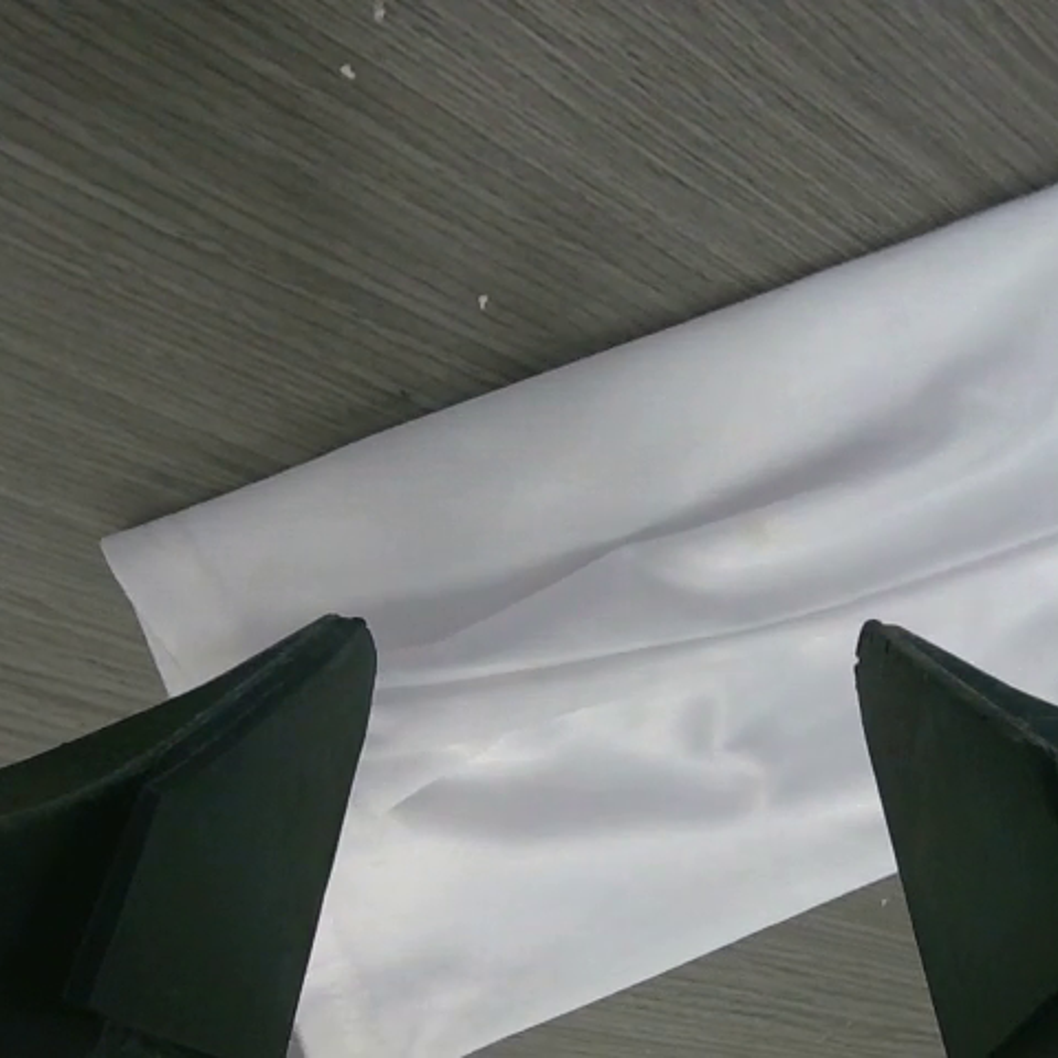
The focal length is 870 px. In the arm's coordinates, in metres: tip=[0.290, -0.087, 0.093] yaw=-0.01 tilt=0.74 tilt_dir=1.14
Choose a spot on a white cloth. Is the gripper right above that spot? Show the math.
White cloth: pixel (1030, 435)
Spot straight below the gripper: (507, 541)
Offset right in the picture ≈ 0.167 m
Offset up in the picture ≈ 0.022 m
Picture right, in the arm's axes = (cos(yaw), sin(yaw)) = (cos(-0.01), sin(-0.01)) = (1.000, -0.010)
Picture up, in the arm's axes = (-sin(yaw), cos(yaw)) = (0.010, 1.000)
Move = offset right * picture right + offset up * picture up = 0.167 * (1.000, -0.010) + 0.022 * (0.010, 1.000) = (0.167, 0.020) m
New position = tip + move = (0.290, -0.087) + (0.167, 0.020) = (0.457, -0.067) m
Length of the move = sqrt(0.167^2 + 0.020^2) = 0.168 m
Lined up (within 0.02 m)? 0.168 >= 0.02, so no
